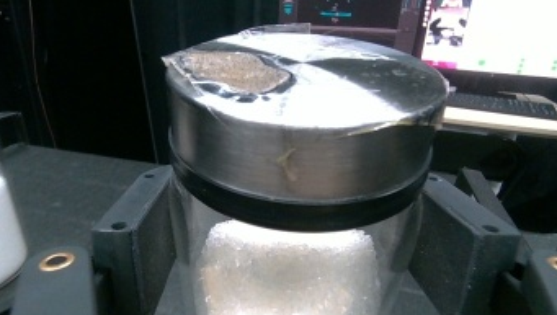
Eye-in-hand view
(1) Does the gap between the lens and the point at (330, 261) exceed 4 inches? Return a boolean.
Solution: false
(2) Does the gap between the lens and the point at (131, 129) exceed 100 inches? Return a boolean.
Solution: false
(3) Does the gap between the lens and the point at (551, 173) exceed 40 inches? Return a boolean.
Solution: true
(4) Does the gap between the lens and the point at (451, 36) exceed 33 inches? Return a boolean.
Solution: true
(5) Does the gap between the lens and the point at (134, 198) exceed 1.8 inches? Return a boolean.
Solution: true
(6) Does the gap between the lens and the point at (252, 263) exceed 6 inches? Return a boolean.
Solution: false
